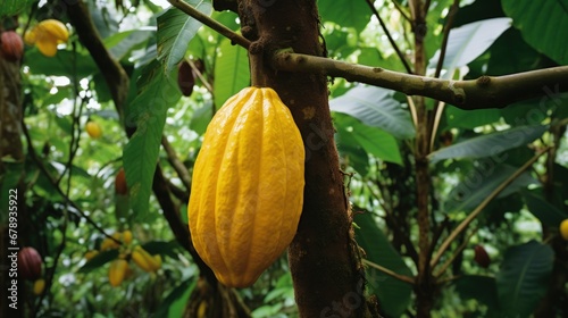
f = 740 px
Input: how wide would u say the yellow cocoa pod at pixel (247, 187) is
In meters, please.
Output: Approximately 0.110 m
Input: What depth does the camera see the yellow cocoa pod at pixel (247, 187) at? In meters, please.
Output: Approximately 0.754 m
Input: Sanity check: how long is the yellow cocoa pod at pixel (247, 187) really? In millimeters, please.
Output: Approximately 201 mm
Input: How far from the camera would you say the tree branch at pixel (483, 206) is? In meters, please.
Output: Approximately 1.326 m
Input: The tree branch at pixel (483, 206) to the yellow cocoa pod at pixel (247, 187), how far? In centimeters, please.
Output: Approximately 69.6 cm
